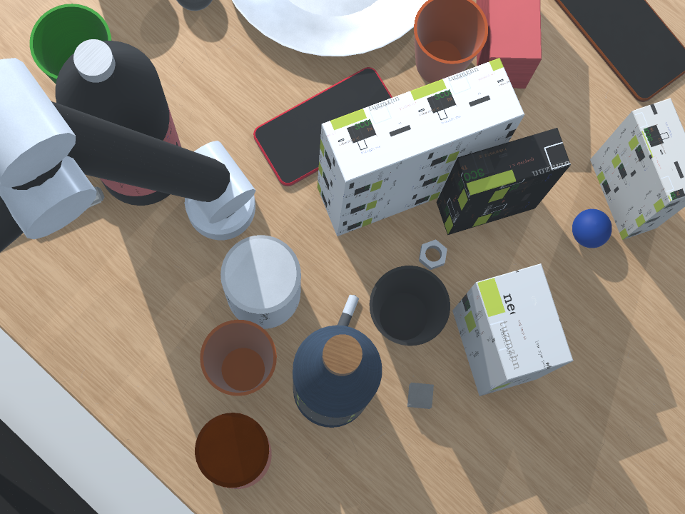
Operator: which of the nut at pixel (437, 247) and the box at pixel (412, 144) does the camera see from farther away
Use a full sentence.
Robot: Measured from the camera, the farther of the nut at pixel (437, 247) and the box at pixel (412, 144) is the nut.
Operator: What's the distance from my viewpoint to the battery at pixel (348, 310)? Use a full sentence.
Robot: The range from the camera to the battery at pixel (348, 310) is 1.24 m.
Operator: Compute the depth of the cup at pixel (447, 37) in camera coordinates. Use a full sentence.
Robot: In this image, the depth of the cup at pixel (447, 37) is roughly 1.30 m.
